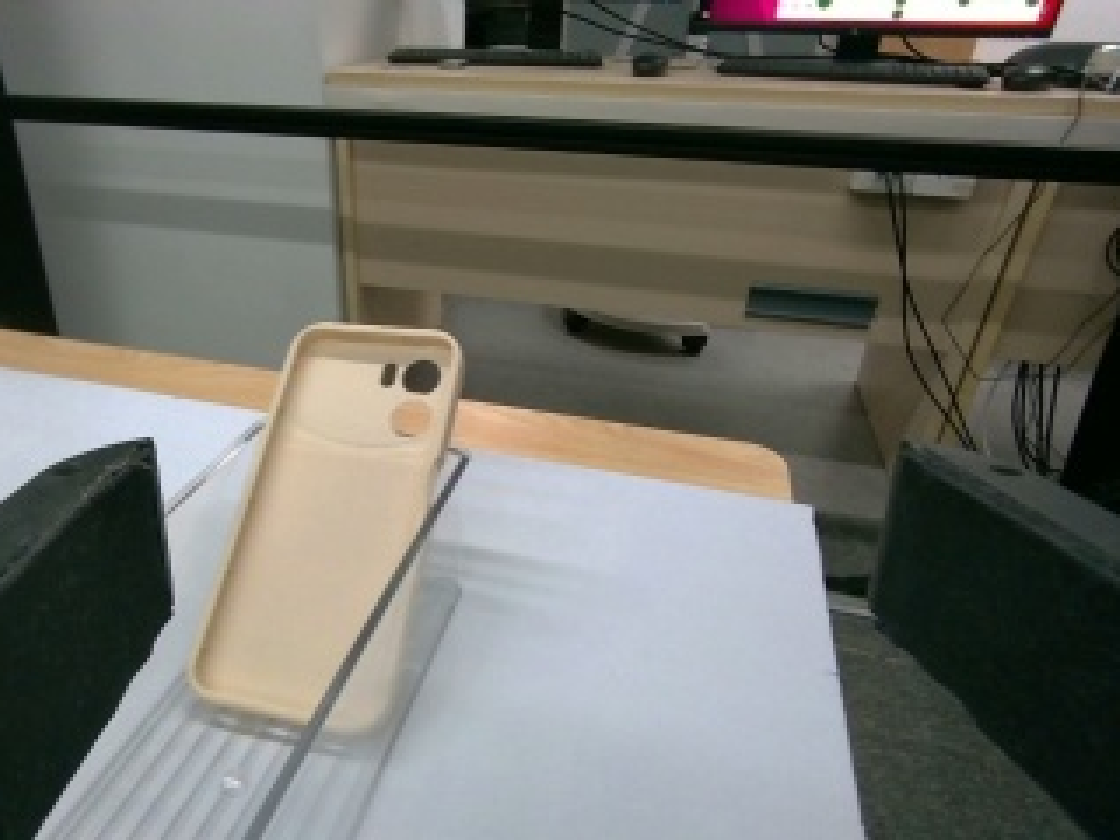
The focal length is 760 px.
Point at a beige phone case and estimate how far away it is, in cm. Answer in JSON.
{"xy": [334, 505], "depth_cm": 31.6}
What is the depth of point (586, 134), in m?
1.04
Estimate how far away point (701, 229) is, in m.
1.36
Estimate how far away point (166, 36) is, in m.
1.46
